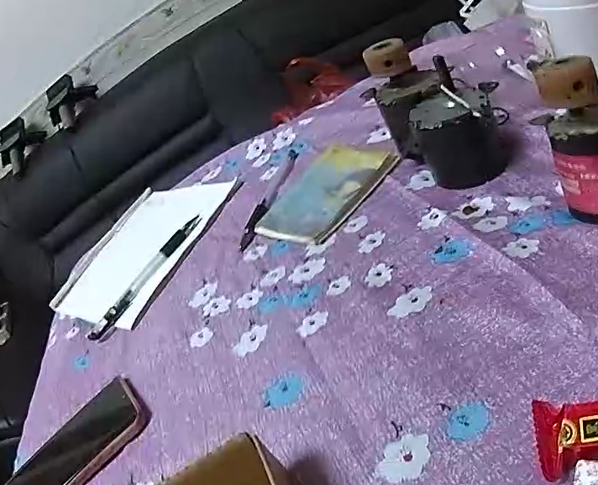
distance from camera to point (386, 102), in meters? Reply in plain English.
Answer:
From the lens, point (386, 102) is about 0.392 m away.
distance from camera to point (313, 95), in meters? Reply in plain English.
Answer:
From the lens, point (313, 95) is about 1.094 m away.
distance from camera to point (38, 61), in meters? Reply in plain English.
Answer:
From the lens, point (38, 61) is about 1.426 m away.
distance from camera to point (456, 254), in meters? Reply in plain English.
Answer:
From the lens, point (456, 254) is about 0.295 m away.
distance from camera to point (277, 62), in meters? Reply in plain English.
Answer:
From the lens, point (277, 62) is about 1.326 m away.
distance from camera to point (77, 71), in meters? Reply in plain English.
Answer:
From the lens, point (77, 71) is about 1.471 m away.
